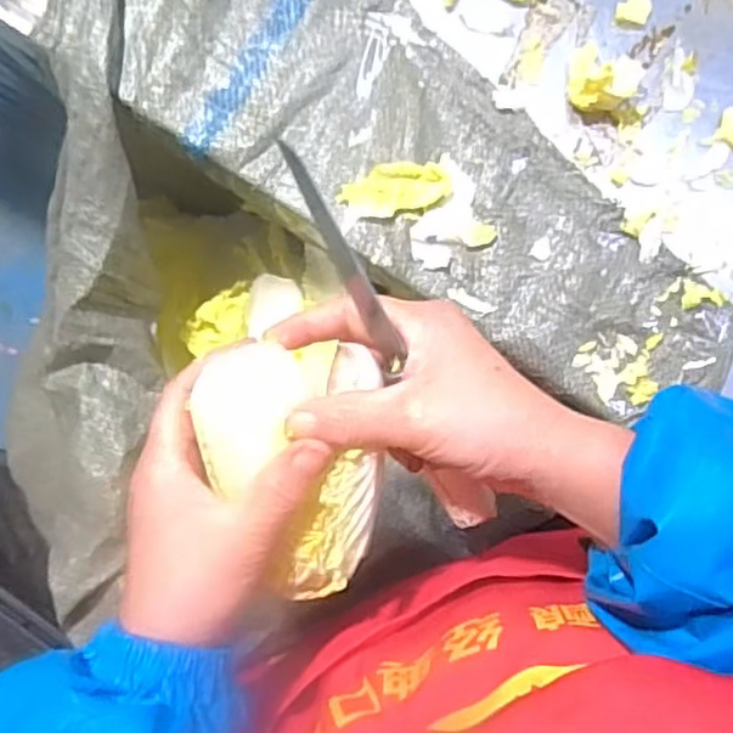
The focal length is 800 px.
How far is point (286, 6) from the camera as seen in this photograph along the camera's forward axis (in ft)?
1.643

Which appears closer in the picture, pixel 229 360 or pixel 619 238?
pixel 229 360

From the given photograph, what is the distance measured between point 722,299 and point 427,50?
9.71 inches

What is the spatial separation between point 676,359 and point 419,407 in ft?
0.754

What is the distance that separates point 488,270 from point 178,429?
216mm

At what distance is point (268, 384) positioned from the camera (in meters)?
0.370

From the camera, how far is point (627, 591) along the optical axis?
0.326 meters

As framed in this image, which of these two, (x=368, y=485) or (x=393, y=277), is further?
(x=393, y=277)

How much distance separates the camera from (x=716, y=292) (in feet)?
1.586

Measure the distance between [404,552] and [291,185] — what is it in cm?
25.7

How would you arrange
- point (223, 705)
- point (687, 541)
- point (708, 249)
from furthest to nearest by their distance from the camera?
point (708, 249) > point (223, 705) > point (687, 541)

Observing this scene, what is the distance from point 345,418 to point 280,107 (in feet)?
0.800

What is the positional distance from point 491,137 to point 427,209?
63 mm

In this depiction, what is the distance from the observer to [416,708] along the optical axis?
1.106ft

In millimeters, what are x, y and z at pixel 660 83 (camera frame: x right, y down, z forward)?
(192, -184, 495)

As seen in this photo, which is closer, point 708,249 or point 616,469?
point 616,469

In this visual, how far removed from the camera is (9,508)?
2.816ft

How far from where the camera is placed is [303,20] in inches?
19.75

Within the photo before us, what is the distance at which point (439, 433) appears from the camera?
0.330 m

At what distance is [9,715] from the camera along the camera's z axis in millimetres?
332

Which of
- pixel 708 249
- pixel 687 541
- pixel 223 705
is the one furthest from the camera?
pixel 708 249

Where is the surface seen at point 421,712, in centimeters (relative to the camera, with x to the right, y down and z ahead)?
(2.4, 14.1, 33.1)

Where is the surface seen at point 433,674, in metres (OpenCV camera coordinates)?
(0.030, 0.134, 0.353)
